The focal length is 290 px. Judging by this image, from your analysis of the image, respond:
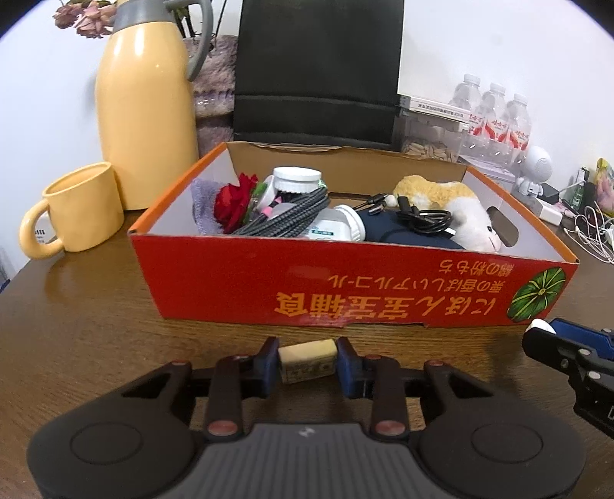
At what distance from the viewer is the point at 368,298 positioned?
169mm

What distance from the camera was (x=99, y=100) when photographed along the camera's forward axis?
0.229 m

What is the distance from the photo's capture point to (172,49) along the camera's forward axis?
23.2cm

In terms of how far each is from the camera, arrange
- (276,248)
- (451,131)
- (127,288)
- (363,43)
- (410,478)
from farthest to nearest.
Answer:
(451,131), (363,43), (127,288), (276,248), (410,478)

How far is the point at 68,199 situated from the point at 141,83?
154 millimetres

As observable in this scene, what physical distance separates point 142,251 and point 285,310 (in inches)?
3.75

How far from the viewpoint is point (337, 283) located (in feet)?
0.527

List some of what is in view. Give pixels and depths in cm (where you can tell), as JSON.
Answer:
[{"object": "red cardboard box", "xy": [345, 284], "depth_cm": 16.1}, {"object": "small cream block", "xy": [307, 351], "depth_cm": 14.1}, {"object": "plush toy", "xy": [453, 207]}, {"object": "yellow thermos jug", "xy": [147, 127], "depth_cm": 26.6}]

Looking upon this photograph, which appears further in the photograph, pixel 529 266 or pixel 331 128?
pixel 331 128

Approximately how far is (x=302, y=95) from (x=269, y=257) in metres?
0.353

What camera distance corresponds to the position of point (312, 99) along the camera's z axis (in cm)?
37.9

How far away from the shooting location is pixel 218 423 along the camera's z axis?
0.061m

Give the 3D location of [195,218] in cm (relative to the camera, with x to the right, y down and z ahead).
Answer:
(-9.4, -5.0, 22.4)

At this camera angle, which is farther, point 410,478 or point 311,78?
point 311,78

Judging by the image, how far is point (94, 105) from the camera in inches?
17.90

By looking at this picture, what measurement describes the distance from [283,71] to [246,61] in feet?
0.205

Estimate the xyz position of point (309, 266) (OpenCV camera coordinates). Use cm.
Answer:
(0.1, -0.5, 15.3)

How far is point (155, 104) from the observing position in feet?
0.837
